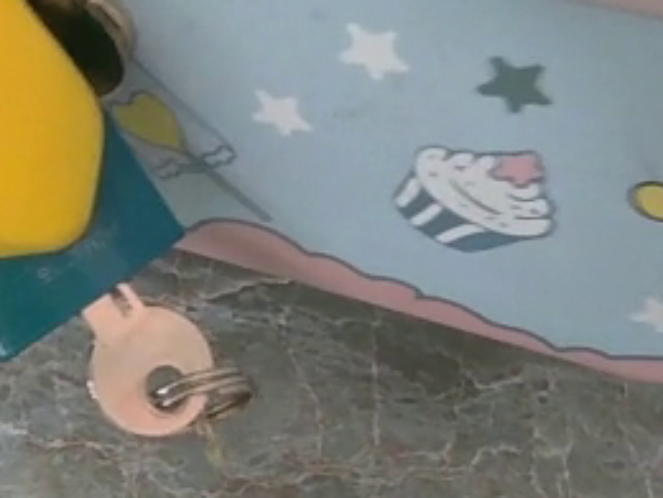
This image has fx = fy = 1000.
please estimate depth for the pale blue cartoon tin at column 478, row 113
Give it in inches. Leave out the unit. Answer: 3.8
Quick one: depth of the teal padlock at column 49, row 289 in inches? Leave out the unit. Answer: 3.7
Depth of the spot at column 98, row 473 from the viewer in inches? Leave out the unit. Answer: 6.9
